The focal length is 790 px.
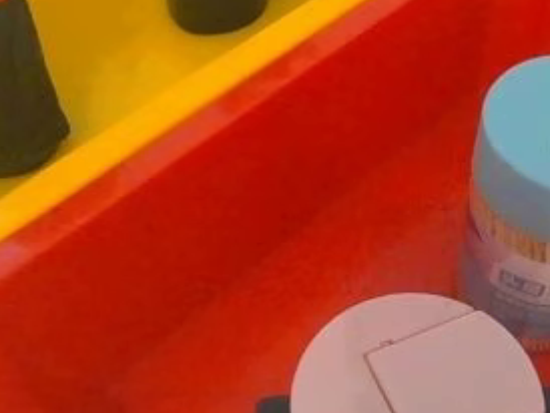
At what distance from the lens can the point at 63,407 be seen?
9.18 inches

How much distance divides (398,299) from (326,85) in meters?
0.092

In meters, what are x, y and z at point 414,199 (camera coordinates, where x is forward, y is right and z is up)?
(0.279, 0.050, 0.002)

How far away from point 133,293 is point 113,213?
0.032 metres

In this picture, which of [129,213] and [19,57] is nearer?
[129,213]

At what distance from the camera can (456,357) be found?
153 millimetres

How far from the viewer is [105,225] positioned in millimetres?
202

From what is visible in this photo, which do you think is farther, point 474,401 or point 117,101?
point 117,101

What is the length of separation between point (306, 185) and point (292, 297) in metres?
0.037

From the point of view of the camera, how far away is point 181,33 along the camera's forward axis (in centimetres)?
34.9

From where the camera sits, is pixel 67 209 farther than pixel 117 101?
No

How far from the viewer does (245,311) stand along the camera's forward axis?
25.5 cm

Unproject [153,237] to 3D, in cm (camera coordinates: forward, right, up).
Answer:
(21.8, -3.2, -0.9)

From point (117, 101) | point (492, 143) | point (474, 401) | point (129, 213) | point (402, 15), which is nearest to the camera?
point (474, 401)

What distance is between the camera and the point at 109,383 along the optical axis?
242mm

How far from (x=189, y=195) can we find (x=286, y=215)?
0.160 ft

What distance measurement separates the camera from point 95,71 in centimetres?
33.8

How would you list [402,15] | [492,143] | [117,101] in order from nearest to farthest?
[492,143] → [402,15] → [117,101]

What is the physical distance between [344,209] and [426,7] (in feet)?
0.241

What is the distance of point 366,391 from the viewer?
0.151m

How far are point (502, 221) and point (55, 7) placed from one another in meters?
0.245

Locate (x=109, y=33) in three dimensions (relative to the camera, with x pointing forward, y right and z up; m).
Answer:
(0.351, -0.068, 0.072)

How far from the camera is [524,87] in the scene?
0.633 feet
